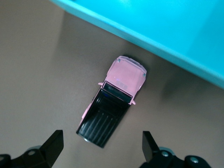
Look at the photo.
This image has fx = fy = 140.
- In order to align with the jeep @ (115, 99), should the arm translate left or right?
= right
